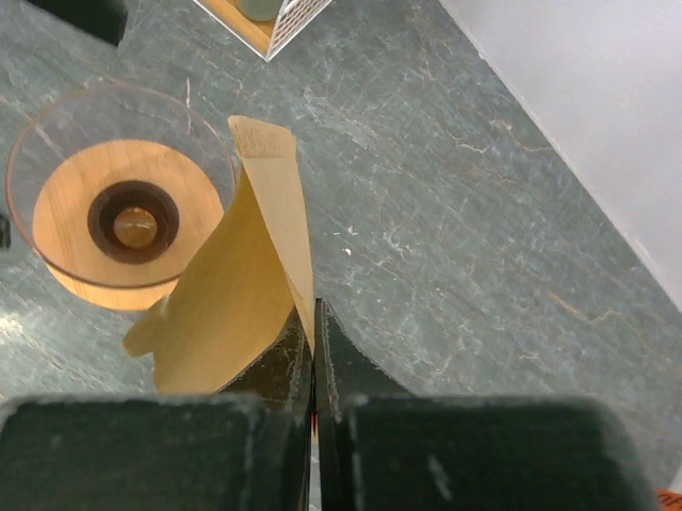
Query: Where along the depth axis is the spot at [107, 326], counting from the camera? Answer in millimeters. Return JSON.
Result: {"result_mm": 409}
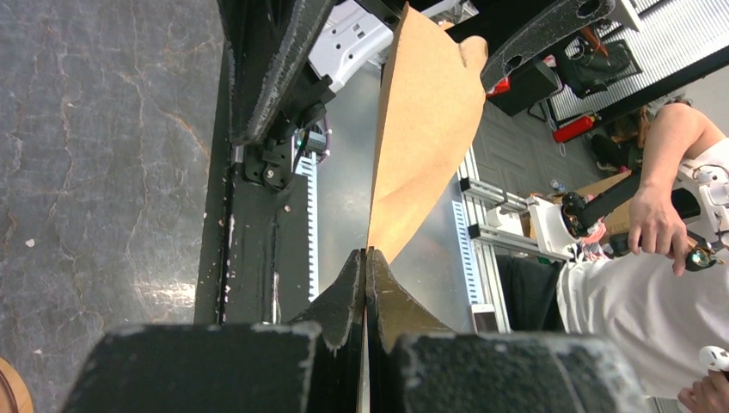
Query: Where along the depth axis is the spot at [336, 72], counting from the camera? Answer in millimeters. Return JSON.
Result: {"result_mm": 446}
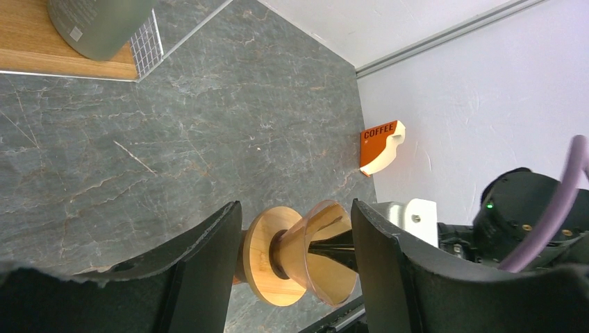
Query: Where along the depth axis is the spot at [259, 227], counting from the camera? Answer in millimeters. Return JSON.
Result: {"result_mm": 349}
